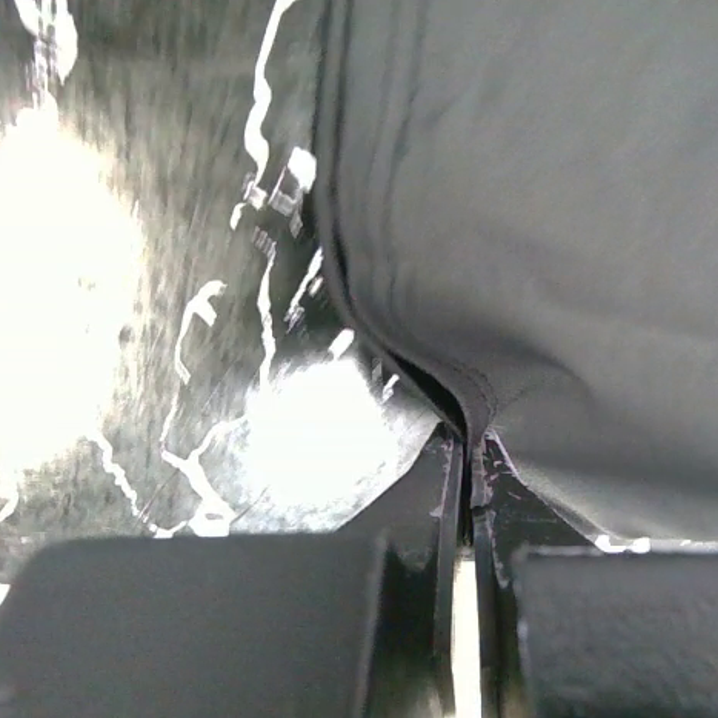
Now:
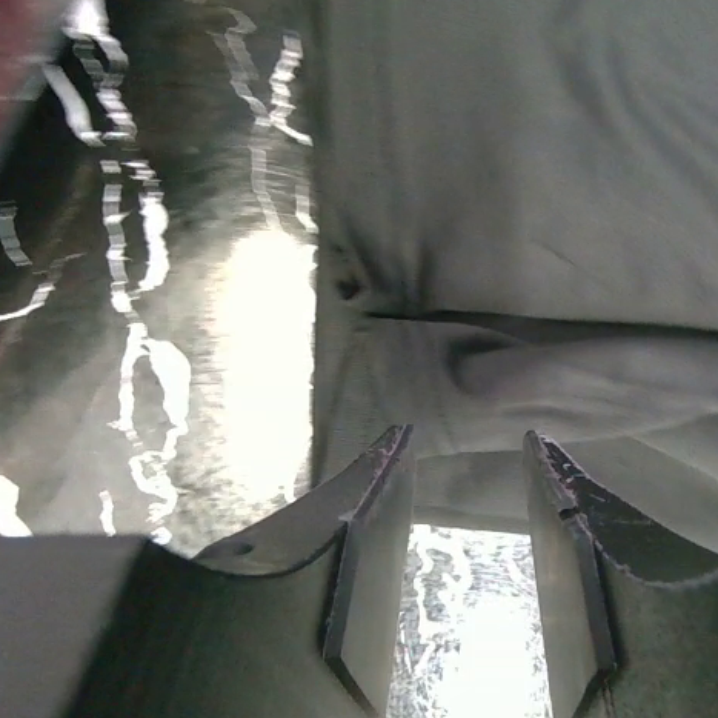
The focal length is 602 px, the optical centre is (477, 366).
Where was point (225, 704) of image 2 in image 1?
on the gripper
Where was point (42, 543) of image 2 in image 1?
on the gripper
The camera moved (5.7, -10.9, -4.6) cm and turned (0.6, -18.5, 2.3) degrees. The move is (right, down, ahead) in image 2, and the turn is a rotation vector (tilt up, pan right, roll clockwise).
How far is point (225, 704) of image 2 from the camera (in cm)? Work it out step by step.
Same point in image 1: it moves with the camera, so can't triangulate
Depth ≈ 5.0 cm
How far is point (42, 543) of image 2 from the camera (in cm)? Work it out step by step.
Same point in image 1: it moves with the camera, so can't triangulate
Depth ≈ 3.4 cm
